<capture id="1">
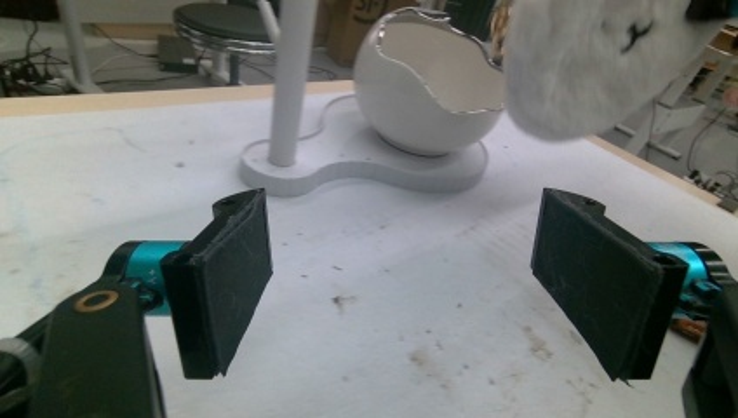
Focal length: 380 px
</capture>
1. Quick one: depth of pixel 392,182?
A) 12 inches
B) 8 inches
A
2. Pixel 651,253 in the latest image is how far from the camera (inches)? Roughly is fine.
3 inches
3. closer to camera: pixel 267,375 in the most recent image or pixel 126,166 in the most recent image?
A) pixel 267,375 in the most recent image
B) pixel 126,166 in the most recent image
A
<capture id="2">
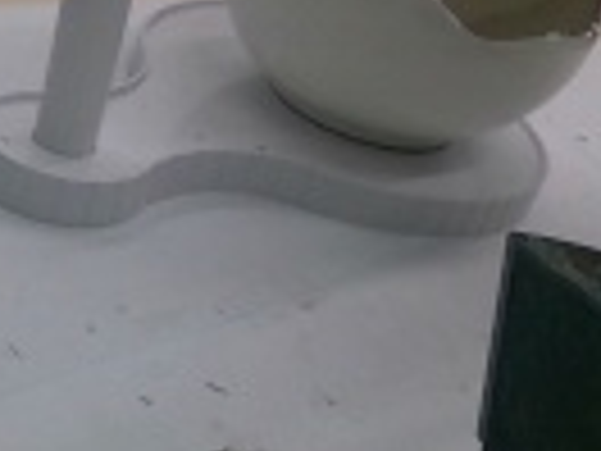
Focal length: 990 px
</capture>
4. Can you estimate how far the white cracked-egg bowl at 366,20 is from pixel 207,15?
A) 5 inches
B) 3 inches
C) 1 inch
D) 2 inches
A
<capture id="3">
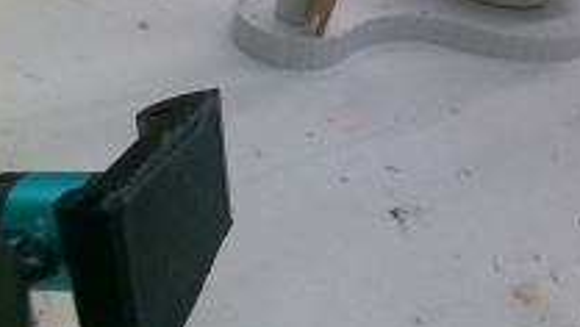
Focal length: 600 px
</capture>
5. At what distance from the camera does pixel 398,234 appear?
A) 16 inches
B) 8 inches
B
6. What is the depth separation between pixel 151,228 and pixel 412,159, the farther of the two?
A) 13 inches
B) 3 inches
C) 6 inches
C
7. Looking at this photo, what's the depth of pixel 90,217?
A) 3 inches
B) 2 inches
A
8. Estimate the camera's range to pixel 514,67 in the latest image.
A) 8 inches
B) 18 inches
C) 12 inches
C
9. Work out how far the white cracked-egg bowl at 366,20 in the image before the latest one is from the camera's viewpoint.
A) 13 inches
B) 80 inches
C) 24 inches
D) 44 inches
A
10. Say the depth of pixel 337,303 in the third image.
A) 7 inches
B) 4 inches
A
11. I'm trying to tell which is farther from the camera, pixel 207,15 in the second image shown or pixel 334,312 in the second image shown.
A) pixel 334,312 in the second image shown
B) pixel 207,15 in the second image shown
B
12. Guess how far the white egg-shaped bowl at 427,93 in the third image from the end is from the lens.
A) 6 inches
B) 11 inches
B
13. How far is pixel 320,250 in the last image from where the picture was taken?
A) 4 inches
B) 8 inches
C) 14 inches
B
